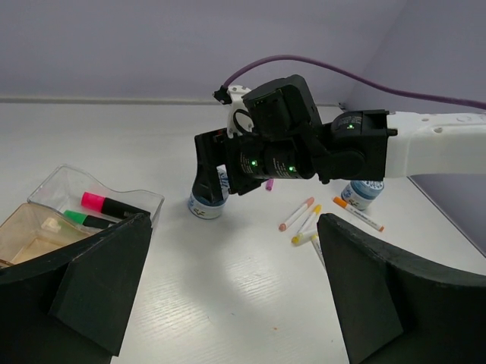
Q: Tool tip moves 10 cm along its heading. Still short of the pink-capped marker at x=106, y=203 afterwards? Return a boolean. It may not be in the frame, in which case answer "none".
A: true
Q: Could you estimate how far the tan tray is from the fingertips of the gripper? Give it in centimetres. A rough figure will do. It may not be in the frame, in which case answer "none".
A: 39 cm
